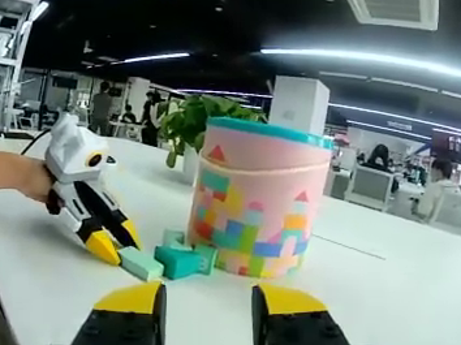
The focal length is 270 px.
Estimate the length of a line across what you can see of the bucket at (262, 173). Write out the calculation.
Physical size ≈ 17.7 cm
Edge pixels: (195, 185), (316, 213)
Size in the image = √((316 - 195)² + (213 - 185)²) = 124 px
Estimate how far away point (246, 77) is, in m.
5.437
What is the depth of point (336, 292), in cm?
31.9
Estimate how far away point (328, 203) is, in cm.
96.3
